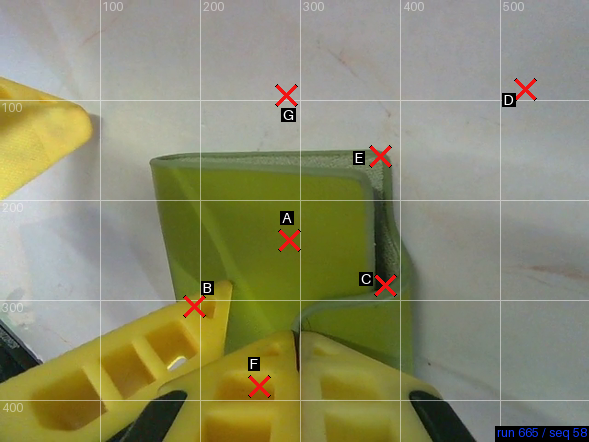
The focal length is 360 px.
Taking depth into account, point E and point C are three centimetres apart.
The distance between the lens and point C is nine centimetres.
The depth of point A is nine centimetres.
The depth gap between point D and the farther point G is three centimetres.
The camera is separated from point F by seven centimetres.
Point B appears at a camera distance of ten centimetres.
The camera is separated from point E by eight centimetres.
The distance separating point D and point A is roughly six centimetres.
